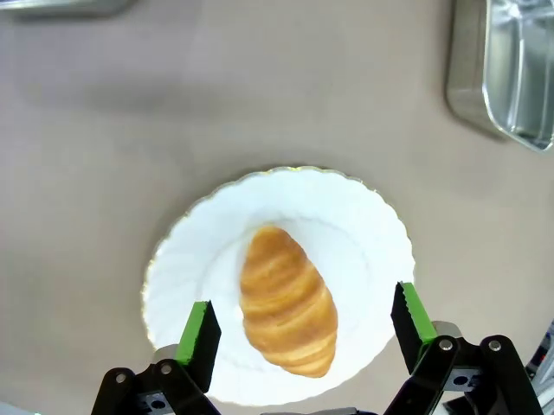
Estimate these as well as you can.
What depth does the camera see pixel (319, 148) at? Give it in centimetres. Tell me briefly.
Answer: In this image, the depth of pixel (319, 148) is roughly 22.1 cm.
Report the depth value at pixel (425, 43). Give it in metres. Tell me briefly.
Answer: From the lens, pixel (425, 43) is about 0.216 m away.
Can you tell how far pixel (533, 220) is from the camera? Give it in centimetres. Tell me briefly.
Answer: Pixel (533, 220) lies at roughly 31.5 cm from the camera.
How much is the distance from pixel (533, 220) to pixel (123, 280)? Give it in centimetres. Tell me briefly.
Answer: The distance of pixel (533, 220) from pixel (123, 280) is about 46.6 cm.
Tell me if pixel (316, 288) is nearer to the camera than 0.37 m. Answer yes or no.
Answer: yes
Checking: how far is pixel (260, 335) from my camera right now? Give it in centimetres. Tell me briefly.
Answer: Pixel (260, 335) lies at roughly 21.0 cm from the camera.
